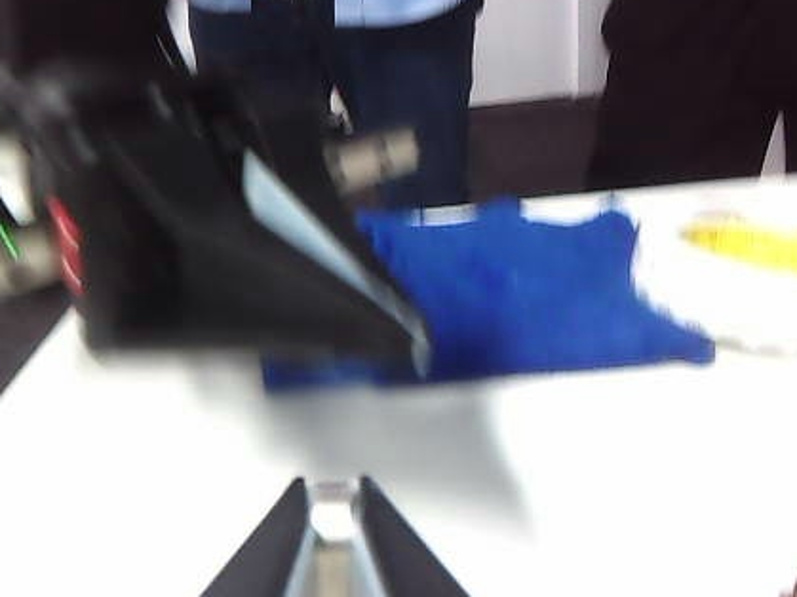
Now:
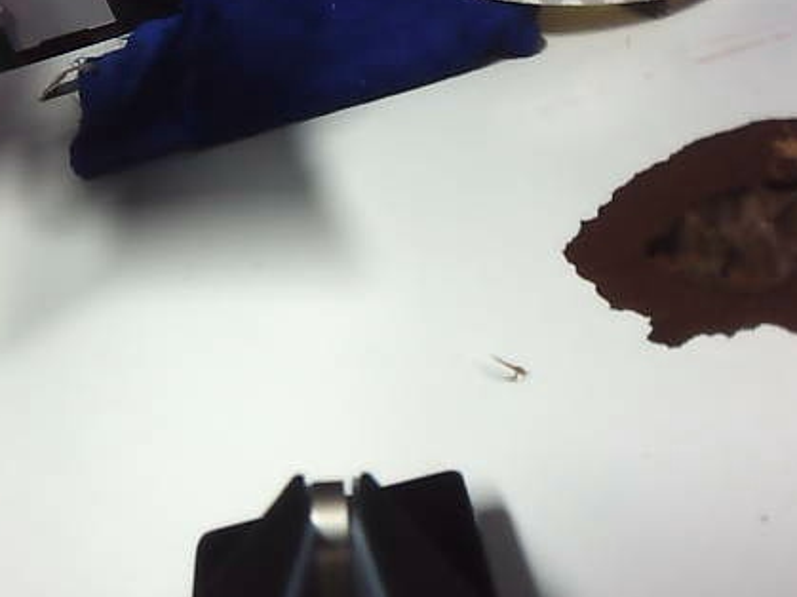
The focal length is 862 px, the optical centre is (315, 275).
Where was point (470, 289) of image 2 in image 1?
out of view
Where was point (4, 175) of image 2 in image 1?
[190, 367]
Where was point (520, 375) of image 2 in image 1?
out of view
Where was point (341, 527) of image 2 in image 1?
on the gripper
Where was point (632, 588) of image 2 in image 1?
out of view
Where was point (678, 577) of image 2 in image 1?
out of view
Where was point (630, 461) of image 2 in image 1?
out of view
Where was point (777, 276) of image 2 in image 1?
out of view
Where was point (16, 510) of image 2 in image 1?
out of view
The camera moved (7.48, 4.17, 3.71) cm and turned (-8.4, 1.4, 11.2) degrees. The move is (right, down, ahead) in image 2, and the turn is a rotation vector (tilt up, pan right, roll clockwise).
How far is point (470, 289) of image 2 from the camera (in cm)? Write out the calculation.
Same point in image 1: out of view, so can't triangulate
Depth by eye ≈ 23.6 cm
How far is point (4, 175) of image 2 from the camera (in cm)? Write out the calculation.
Same point in image 1: (190, 367)
Lens distortion: small
Without the rotation = (190, 367) rotated by (8.4, -1.4, -11.2) degrees = (177, 266)
Disparity in x = 177 - 4 = 173 px
Pixels from centre = 177 - 315 = -138 px
Depth = (focal length * move right - pixels from centre * move ahead) / disparity = (862 * 7.48 - (-138) * 3.71) / 173 = (6447.76 - (-511.98)) / 173 = 6959.74 / 173 = 40.2 cm
